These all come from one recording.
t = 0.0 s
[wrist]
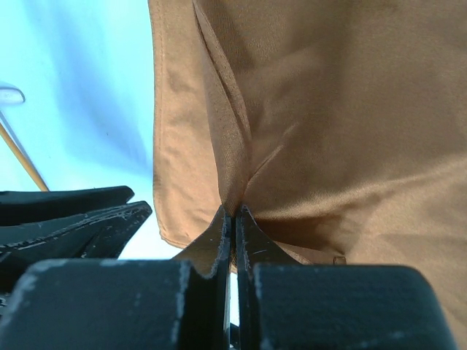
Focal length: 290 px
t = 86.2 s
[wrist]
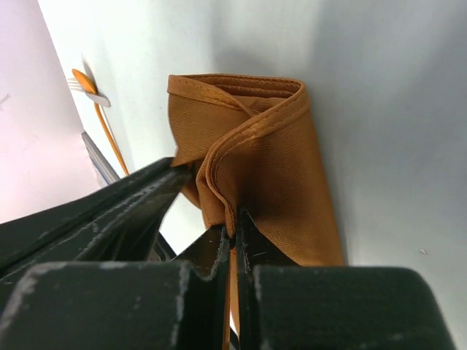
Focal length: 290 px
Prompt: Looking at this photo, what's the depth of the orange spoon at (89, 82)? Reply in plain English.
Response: About 15.0in.

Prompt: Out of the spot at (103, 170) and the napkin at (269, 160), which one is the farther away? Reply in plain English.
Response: The spot at (103, 170), by depth.

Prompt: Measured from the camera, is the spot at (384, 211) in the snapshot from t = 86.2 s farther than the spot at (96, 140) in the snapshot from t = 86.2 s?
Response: no

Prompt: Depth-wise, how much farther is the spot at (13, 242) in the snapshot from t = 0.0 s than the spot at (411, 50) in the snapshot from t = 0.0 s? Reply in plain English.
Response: Roughly 0.8in farther from the camera.

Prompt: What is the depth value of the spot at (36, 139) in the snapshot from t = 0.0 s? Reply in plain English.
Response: Roughly 10.8in.

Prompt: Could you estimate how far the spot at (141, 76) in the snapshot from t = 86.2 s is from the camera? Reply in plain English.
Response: I'd say 9.8in.

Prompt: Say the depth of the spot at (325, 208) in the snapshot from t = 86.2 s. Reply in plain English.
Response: Approximately 5.1in.

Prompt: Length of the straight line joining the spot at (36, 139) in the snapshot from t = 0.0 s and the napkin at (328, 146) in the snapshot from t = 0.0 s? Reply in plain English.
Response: 10.8in

